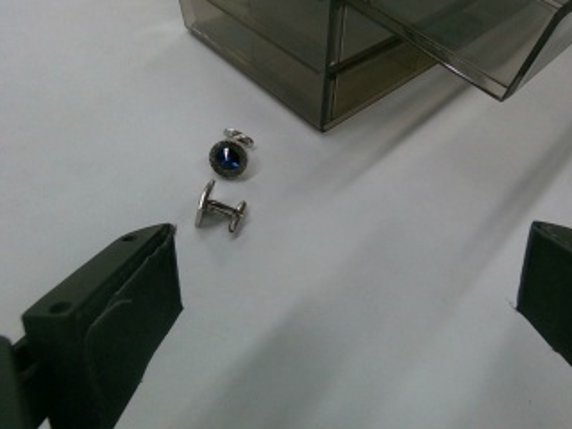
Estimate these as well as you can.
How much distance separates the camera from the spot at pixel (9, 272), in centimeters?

16.3 cm

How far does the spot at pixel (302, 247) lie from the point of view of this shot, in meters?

0.169 m

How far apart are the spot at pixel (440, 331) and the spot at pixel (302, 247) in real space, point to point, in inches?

2.6 in

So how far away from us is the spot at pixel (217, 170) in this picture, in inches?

7.3 in

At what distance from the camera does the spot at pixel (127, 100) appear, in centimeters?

22.1 cm

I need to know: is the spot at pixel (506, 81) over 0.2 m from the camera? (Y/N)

N

